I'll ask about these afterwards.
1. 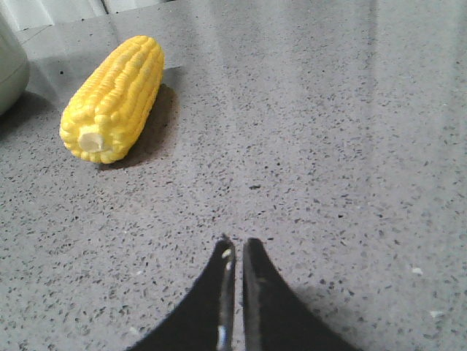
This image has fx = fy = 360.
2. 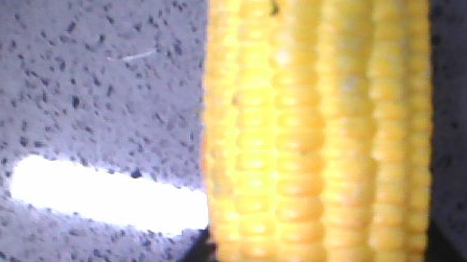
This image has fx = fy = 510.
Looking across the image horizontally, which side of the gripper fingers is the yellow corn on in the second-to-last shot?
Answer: Left
